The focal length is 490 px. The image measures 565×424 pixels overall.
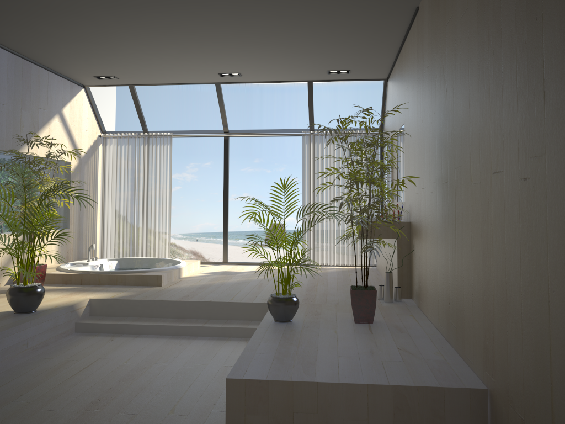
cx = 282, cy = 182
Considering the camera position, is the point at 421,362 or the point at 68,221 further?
the point at 68,221

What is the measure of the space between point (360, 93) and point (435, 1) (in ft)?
46.7

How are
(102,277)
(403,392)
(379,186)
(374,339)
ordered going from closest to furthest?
(403,392) → (374,339) → (379,186) → (102,277)

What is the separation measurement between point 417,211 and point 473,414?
229 cm

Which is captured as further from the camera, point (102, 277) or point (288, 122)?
point (288, 122)

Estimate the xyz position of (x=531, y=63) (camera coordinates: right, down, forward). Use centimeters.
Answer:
(99, -48, 194)

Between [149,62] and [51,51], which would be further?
[149,62]

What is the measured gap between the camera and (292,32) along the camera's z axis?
5.14m

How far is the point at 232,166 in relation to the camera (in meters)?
18.0

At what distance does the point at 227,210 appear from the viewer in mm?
7802

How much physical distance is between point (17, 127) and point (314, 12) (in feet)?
12.6

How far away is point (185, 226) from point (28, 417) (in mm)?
14961

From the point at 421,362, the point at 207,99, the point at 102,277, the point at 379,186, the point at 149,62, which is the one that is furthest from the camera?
the point at 207,99

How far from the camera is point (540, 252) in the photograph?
6.08ft

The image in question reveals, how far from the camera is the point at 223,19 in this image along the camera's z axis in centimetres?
480

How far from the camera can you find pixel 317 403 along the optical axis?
2555 mm

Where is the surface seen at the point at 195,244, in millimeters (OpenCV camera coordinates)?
(-3134, 2221, 17617)

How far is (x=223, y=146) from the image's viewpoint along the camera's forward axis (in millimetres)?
18022

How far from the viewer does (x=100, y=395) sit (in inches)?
120

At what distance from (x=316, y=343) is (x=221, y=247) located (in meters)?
14.8

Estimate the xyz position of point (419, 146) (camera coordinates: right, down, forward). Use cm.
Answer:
(125, -33, 444)

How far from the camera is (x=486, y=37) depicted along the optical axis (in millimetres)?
2499

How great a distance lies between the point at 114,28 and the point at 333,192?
3965 millimetres
